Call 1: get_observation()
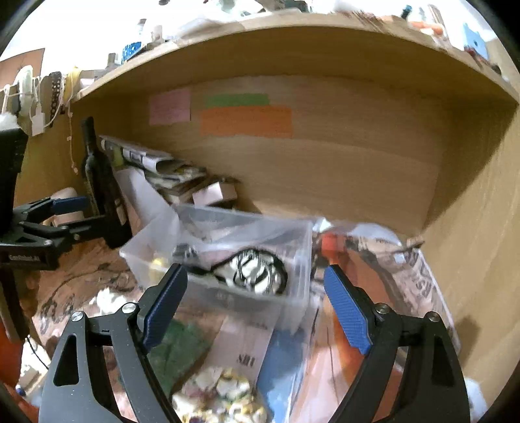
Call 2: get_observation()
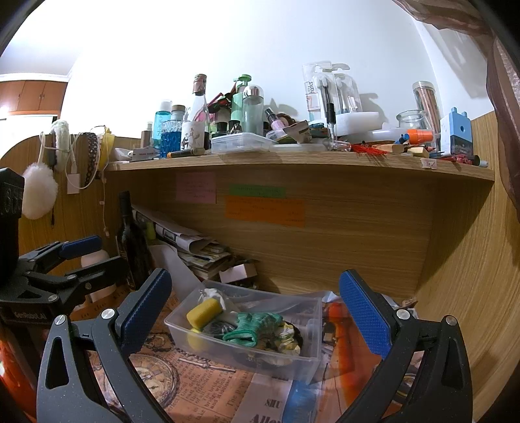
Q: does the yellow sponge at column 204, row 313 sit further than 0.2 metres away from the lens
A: Yes.
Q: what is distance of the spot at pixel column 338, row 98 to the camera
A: 0.335 metres.
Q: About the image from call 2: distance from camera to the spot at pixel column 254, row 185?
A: 0.484 metres.
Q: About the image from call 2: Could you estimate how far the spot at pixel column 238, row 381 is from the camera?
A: 0.239 metres.
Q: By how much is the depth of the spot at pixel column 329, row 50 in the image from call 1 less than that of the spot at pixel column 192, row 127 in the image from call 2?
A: 0.154 metres.
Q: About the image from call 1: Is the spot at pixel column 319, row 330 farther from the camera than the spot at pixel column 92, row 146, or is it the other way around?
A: The spot at pixel column 92, row 146.
